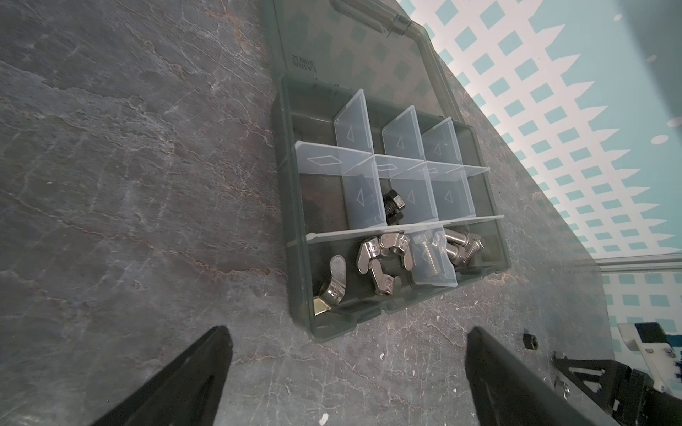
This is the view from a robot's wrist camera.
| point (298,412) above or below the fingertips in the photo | below |
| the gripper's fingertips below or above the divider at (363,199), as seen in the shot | below |
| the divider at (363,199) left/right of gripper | right |
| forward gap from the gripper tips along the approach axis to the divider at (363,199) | 14.5 centimeters |
